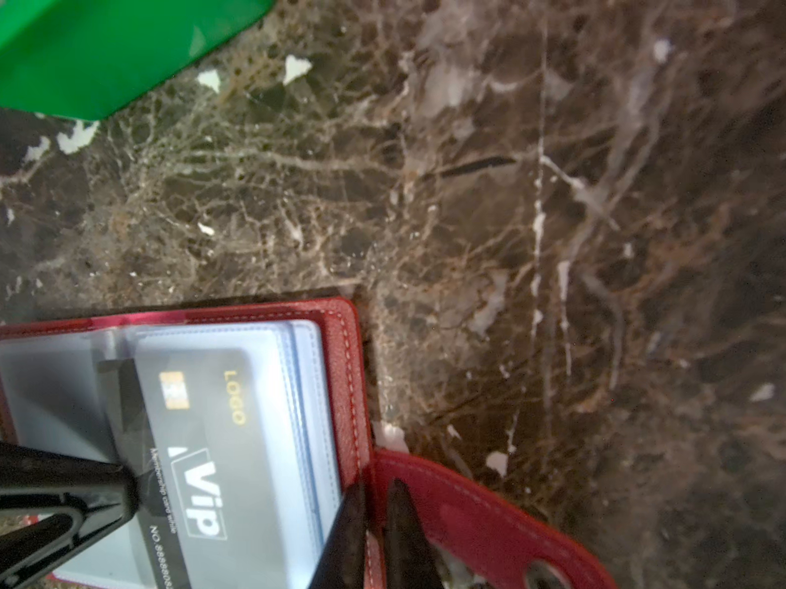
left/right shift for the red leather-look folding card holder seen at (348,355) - 0.2 inches left
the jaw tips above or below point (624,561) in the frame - above
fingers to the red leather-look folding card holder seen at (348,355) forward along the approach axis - 0.6 inches
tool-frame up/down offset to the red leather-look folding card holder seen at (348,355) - 1.4 inches up
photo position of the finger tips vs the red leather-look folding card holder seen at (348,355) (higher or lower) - lower
